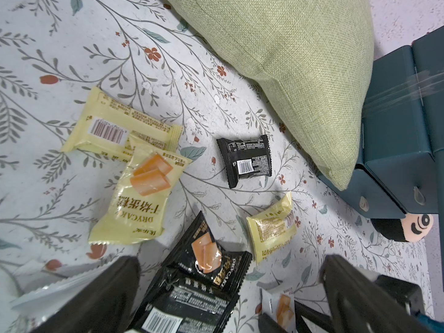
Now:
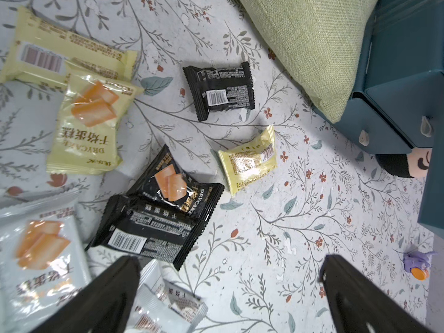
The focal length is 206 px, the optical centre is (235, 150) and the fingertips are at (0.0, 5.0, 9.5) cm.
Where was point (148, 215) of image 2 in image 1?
[187, 290]
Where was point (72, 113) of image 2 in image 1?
[131, 183]
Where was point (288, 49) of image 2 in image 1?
[304, 128]
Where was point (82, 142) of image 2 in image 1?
[134, 211]
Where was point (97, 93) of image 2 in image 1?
[154, 164]
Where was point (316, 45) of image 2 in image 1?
[329, 127]
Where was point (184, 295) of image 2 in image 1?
out of view
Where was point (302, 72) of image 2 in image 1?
[315, 146]
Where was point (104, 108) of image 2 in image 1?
[160, 178]
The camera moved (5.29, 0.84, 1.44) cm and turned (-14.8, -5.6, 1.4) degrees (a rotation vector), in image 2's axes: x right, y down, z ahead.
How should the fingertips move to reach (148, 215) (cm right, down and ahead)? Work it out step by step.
In image 1: (187, 290)
Lens distortion: small
Without the rotation = (187, 290) rotated by (14.8, 5.6, -1.4) degrees = (215, 222)
Shift in x = 215 - 148 = 67 px
Pixels from centre = 215 - 235 = -20 px
Depth = (focal length * move right - pixels from centre * move ahead) / shift = (206 * 5.29 - (-20) * 1.44) / 67 = (1089.74 - (-28.8)) / 67 = 1118.54 / 67 = 16.7 cm
Right of the camera ≈ -7.1 cm
Down from the camera ≈ 4.9 cm
From the fingertips = (right, down, depth) - fingertips = (-7.1, 4.9, 16.7) - (0.0, 5.0, 9.5) = (-7.1, -0.1, 7.2) cm
Is that point where the fingertips would close? no
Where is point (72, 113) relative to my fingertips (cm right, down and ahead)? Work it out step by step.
In image 1: (131, 183)
Lens distortion: small
Without the rotation = (131, 183) rotated by (14.8, 5.6, -1.4) degrees = (156, 131)
Shift in x = 156 - 72 = 84 px
Pixels from centre = 156 - 235 = -79 px
Depth = (focal length * move right - pixels from centre * move ahead) / shift = (206 * 5.29 - (-79) * 1.44) / 84 = (1089.74 - (-113.76)) / 84 = 1203.5 / 84 = 14.3 cm
Right of the camera ≈ -11.3 cm
Down from the camera ≈ -2.4 cm
From the fingertips = (right, down, depth) - fingertips = (-11.3, -2.4, 14.3) - (0.0, 5.0, 9.5) = (-11.3, -7.4, 4.8) cm
Is that point where the fingertips would close? no
